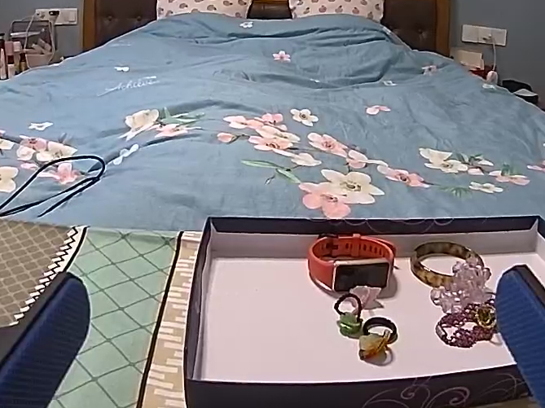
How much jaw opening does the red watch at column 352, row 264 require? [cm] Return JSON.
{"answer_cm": 6.4}
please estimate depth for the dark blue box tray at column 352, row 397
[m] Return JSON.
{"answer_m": 0.228}
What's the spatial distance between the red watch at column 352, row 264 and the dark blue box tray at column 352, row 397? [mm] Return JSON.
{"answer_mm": 127}
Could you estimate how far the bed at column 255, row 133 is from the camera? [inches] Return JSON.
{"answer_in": 33.4}
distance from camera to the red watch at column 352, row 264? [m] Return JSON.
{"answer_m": 0.349}
